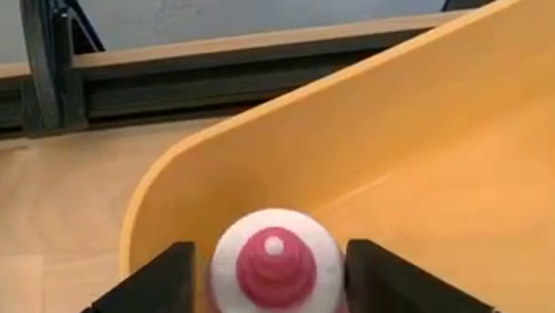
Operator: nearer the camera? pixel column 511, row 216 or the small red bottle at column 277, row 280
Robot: the small red bottle at column 277, row 280
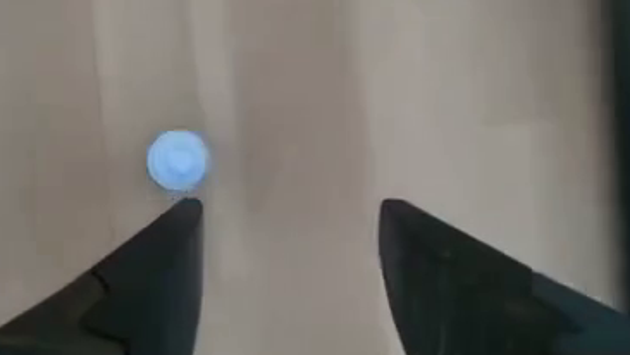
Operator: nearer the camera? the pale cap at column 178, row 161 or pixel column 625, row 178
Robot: the pale cap at column 178, row 161
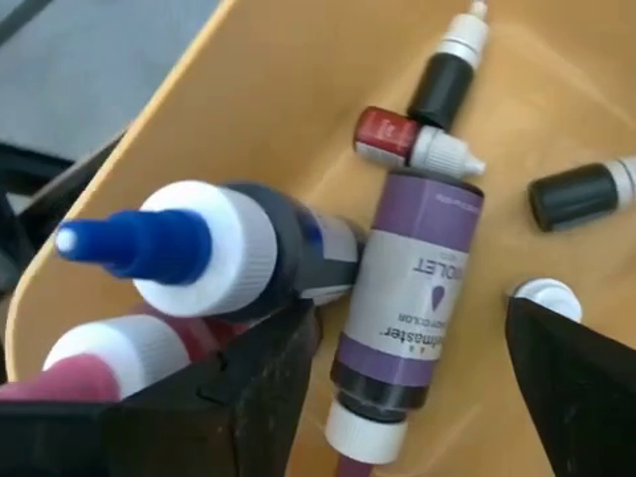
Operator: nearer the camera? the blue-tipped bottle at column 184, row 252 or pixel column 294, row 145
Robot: the blue-tipped bottle at column 184, row 252
